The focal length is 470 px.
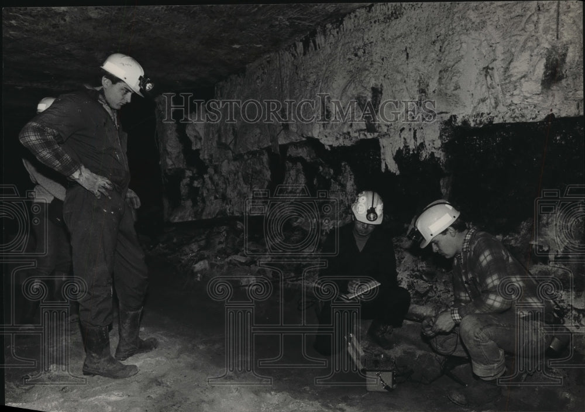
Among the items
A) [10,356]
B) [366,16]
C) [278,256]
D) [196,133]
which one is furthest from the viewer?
[196,133]

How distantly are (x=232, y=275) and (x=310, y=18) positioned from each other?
278 cm

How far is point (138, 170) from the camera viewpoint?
7.91 m

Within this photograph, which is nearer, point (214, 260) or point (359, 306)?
point (359, 306)

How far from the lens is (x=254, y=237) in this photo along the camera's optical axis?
18.7ft

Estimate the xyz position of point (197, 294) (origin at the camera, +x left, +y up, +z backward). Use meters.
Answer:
(0.96, -0.89, -4.80)

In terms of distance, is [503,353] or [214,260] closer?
[503,353]

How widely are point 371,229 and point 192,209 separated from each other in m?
3.88

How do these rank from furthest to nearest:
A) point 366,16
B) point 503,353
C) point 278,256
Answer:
point 278,256
point 366,16
point 503,353

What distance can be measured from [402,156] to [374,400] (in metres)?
1.97

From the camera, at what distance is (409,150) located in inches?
152

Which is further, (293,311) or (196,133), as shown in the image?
(196,133)

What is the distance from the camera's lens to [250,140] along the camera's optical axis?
18.8 feet

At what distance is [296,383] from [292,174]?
8.70 feet

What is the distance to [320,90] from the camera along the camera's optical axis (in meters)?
4.53

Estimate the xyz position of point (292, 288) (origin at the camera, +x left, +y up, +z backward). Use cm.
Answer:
(0, -84, -479)

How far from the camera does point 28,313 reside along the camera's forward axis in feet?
12.4

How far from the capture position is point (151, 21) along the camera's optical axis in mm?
4098

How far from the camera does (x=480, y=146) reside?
3455mm

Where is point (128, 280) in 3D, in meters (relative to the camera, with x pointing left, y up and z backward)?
(1.13, -0.51, -3.26)

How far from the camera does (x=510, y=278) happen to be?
2.68m

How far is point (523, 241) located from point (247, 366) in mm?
2134

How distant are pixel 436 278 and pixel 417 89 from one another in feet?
5.00
